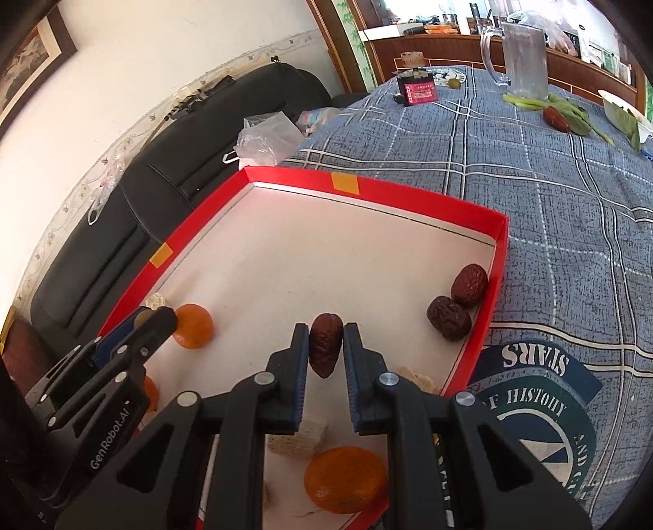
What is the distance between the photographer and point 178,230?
0.701 ft

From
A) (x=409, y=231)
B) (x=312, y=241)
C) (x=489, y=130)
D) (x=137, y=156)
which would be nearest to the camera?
(x=409, y=231)

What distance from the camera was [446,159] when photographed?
198mm

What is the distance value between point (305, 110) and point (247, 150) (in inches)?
20.95

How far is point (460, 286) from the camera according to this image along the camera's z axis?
0.381 feet

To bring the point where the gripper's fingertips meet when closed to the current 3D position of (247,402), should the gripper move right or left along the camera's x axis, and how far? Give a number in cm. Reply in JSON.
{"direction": "left", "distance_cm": 2.3}

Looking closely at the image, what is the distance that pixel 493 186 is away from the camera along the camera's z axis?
16.2 centimetres

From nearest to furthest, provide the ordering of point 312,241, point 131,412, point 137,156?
point 131,412 < point 312,241 < point 137,156

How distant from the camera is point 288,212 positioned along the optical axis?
211 millimetres

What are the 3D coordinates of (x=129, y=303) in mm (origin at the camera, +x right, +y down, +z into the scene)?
(-187, 34, 188)

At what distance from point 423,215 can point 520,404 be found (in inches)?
5.16

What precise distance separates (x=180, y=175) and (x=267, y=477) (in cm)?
94.5

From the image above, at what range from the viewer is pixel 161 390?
0.141 m

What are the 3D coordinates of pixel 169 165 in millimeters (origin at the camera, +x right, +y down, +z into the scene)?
(-563, -379, 733)

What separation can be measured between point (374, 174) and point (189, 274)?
7.58 inches

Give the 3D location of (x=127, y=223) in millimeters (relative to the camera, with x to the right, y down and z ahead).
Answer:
(-709, -164, 691)

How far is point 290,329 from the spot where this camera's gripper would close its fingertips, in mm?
25

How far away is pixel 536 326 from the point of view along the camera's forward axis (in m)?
0.094

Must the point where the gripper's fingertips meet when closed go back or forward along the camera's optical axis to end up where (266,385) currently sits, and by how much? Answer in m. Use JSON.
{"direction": "back", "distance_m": 0.060}

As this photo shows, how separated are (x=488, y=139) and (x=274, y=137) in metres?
0.548

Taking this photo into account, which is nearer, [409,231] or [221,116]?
[409,231]

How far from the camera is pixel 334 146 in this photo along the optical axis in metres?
0.257

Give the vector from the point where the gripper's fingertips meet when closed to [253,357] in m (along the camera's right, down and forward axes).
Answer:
(-0.043, 0.016, 0.010)

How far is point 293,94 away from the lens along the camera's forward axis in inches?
36.21

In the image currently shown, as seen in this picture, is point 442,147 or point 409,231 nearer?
point 409,231

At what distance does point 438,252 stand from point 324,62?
153.6 cm

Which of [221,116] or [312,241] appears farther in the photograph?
[221,116]
